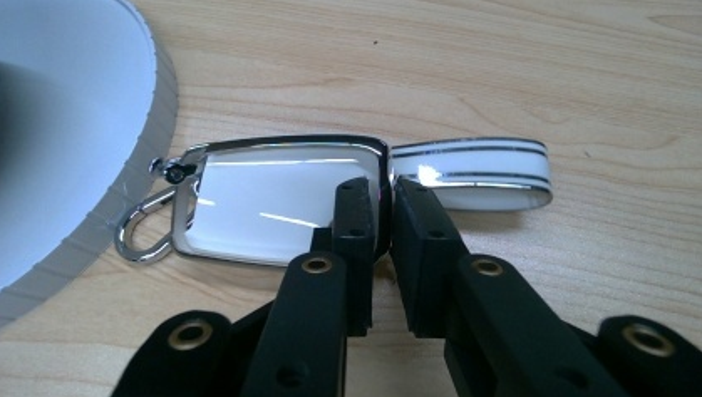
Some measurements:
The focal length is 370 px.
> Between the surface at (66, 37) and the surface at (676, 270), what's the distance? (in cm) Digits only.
24.0
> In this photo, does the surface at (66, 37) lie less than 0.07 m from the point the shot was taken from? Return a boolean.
False
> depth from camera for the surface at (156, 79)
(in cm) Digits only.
13.8
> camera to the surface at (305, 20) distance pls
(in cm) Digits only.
16.5
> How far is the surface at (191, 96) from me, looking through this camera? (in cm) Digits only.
15.1
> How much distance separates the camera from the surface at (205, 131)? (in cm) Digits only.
14.3
